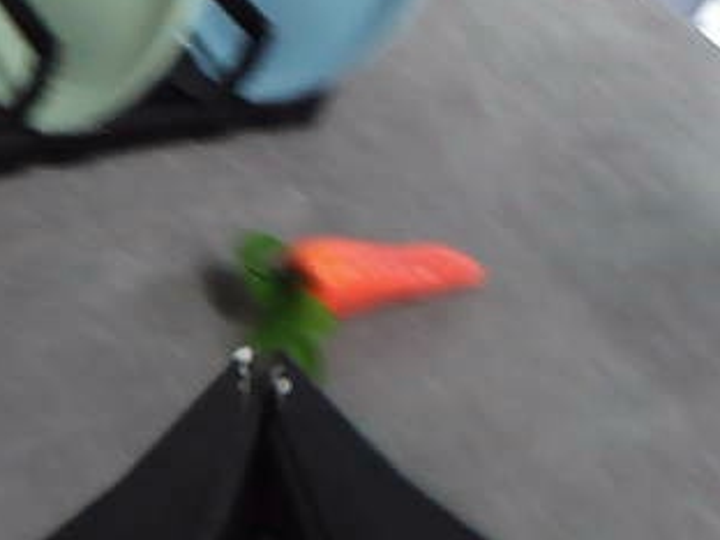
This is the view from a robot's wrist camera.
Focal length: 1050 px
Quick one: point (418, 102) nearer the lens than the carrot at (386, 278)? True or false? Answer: false
